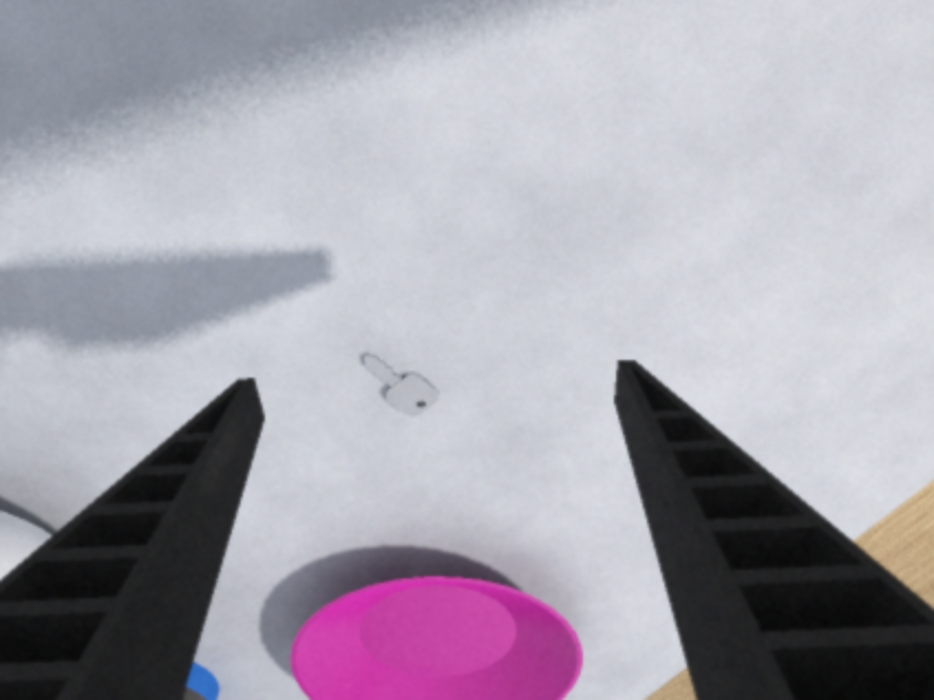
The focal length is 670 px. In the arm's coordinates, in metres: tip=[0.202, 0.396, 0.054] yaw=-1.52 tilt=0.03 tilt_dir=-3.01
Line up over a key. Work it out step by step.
Key: pixel (405, 387)
Spot straight below the gripper: (441, 228)
Gap right in the image ≈ -0.021 m
Gap up in the image ≈ -0.072 m
Image right, in the arm's axes = (cos(yaw), sin(yaw)) = (cos(-1.52), sin(-1.52)) = (0.051, -0.999)
Image up, in the arm's axes = (-sin(yaw), cos(yaw)) = (0.999, 0.051)
Move = gap right · image right + gap up · image up = -0.021 · (0.051, -0.999) + (-0.072) · (0.999, 0.051) = (-0.073, 0.017) m
Target = tip + move = (0.202, 0.396) + (-0.073, 0.017) = (0.129, 0.413) m
Distance to move = √((-0.073)² + 0.017²) = 0.075 m
Lined up to begin with (within 0.02 m)? 0.075 ≥ 0.02, so no
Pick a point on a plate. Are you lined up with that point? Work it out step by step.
Plate: pixel (436, 659)
Spot straight below the gripper: (441, 228)
Gap right in the image ≈ -0.021 m
Gap up in the image ≈ -0.278 m
Image right, in the arm's axes = (cos(yaw), sin(yaw)) = (cos(-1.52), sin(-1.52)) = (0.051, -0.999)
Image up, in the arm's axes = (-sin(yaw), cos(yaw)) = (0.999, 0.051)
Move = gap right · image right + gap up · image up = -0.021 · (0.051, -0.999) + (-0.278) · (0.999, 0.051) = (-0.279, 0.007) m
Target = tip + move = (0.202, 0.396) + (-0.279, 0.007) = (-0.077, 0.403) m
Distance to move = √((-0.279)² + 0.007²) = 0.279 m
Lined up (within 0.02 m)? 0.279 ≥ 0.02, so no
